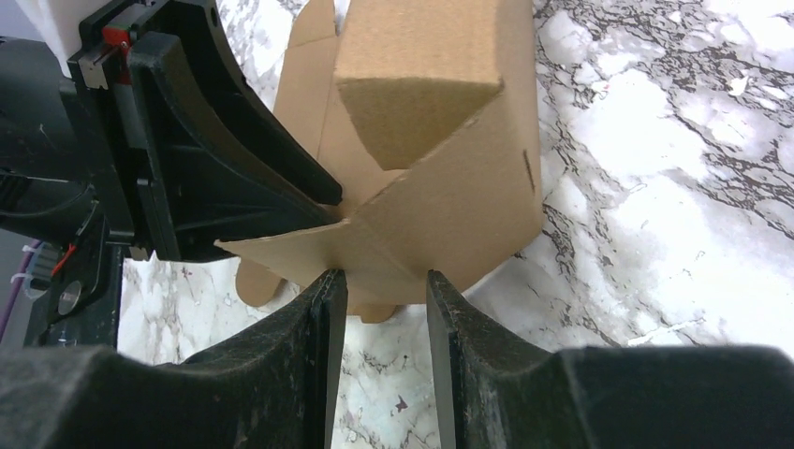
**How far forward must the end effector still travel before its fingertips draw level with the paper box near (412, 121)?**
1.4 centimetres

